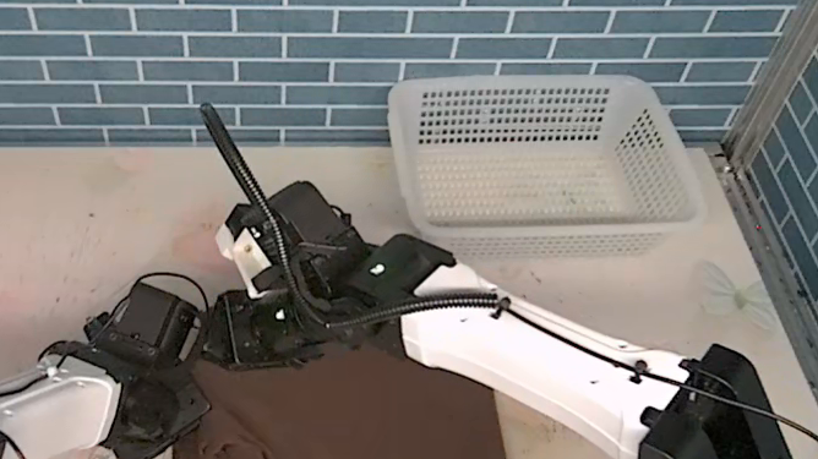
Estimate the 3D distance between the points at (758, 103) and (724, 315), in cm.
30.6
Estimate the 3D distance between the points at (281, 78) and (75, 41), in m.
0.267
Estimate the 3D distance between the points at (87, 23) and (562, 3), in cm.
58.3
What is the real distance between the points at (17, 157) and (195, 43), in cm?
29.3
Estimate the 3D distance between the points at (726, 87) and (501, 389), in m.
0.822
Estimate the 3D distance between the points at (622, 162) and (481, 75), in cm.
21.9
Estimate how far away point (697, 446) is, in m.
0.490
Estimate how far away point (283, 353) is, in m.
0.759
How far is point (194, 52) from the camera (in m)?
1.150
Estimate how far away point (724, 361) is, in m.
0.529
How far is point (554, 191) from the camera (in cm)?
119.0
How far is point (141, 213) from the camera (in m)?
1.168
